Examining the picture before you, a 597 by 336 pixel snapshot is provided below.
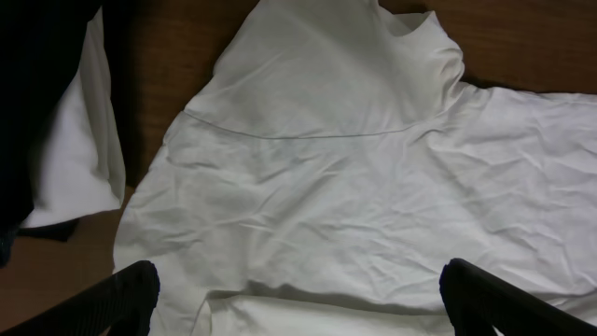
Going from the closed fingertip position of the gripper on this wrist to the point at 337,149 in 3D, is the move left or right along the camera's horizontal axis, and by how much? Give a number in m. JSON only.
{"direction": "right", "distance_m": 0.030}

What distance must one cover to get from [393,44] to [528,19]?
126 mm

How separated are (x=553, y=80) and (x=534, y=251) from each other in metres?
0.157

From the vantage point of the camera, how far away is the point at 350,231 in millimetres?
255

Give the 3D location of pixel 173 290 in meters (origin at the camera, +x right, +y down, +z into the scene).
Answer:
(-0.102, 0.097, 0.239)

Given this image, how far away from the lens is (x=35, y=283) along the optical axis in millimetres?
226

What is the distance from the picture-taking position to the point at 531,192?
275 mm

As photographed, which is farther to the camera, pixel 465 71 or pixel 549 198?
pixel 549 198

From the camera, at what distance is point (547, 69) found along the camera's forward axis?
266mm

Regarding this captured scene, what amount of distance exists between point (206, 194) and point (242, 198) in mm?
28

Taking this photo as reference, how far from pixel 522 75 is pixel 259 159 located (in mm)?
240

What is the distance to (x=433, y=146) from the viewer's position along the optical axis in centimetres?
25.6

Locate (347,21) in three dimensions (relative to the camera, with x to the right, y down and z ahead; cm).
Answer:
(3.7, -11.5, 23.8)

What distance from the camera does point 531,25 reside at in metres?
0.259

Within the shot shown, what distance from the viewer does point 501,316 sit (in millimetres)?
69

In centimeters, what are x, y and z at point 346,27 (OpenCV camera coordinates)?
(3.6, -11.1, 23.8)

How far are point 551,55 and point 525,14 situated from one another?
0.144ft

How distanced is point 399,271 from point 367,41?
0.642ft

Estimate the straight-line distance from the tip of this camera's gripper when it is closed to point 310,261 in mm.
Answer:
164

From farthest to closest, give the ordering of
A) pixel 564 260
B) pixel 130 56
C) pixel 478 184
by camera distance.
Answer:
pixel 564 260, pixel 478 184, pixel 130 56

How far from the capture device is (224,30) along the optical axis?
0.741 ft

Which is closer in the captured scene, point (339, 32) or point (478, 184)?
point (339, 32)

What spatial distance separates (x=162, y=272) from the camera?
23.7 centimetres

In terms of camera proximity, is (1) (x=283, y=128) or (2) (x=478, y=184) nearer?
(1) (x=283, y=128)

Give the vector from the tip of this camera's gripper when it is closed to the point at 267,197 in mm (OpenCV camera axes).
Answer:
(-26, -11, 147)

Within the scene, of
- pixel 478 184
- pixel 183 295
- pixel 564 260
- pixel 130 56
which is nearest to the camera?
pixel 130 56

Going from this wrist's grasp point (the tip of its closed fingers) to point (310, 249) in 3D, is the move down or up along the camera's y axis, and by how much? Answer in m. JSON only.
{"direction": "down", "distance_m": 0.034}
